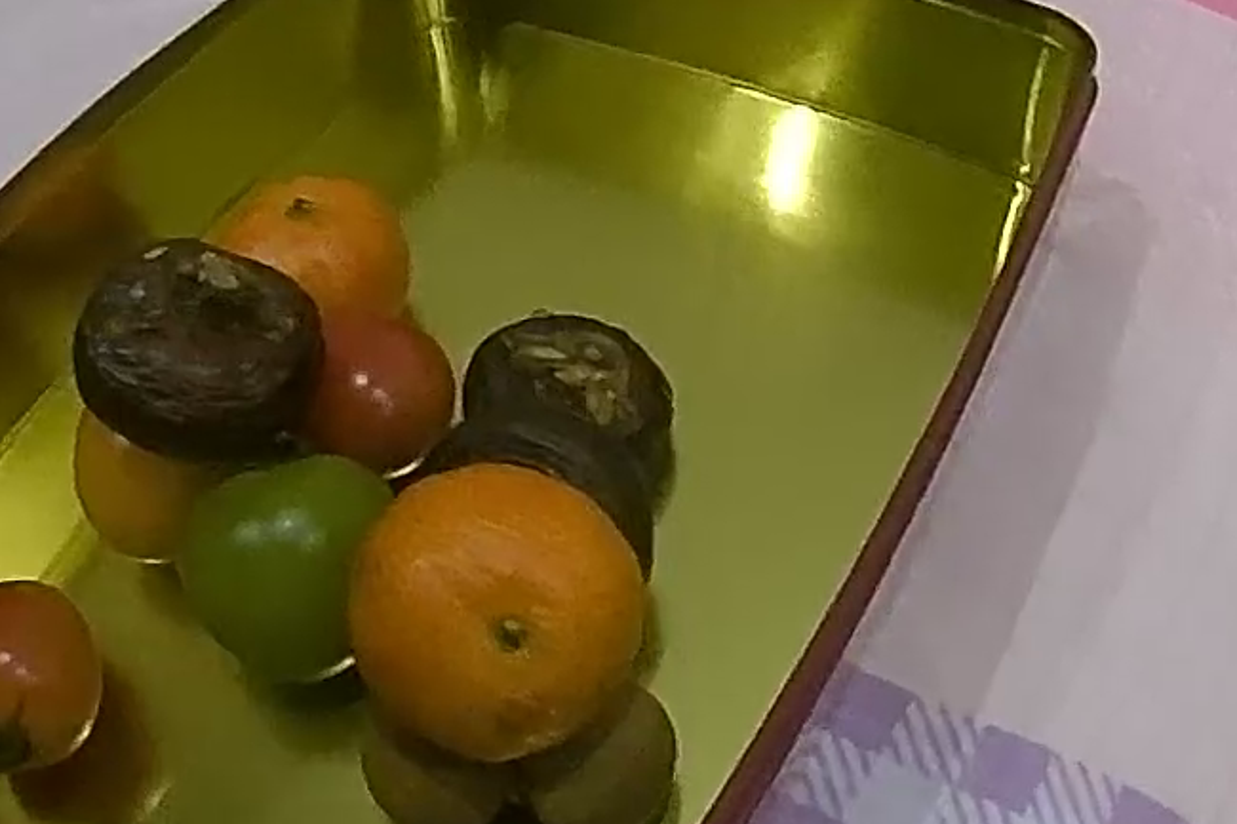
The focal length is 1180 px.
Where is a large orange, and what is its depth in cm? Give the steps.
Location: (495, 594)
Opposite edges: (373, 530), (619, 693)
Size in the image = sqrt((619 - 373)**2 + (693 - 530)**2) = 295 px
True size ~ 3.8 cm
Distance = focal length * true size / size in the image = 1180 * 3.8 / 295 = 15.2 cm
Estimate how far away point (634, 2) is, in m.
0.269
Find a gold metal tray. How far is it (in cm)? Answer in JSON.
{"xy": [790, 156], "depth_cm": 26.0}
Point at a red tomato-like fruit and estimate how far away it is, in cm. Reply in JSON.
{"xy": [8, 680], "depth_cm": 16.8}
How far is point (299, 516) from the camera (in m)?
0.177
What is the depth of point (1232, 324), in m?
0.230
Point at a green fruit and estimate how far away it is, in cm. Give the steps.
Location: (261, 560)
Opposite edges: (246, 668), (301, 459)
Size in the image = sqrt((301 - 246)**2 + (668 - 459)**2) = 216 px
True size ~ 3.4 cm
Distance = focal length * true size / size in the image = 1180 * 3.4 / 216 = 18.6 cm
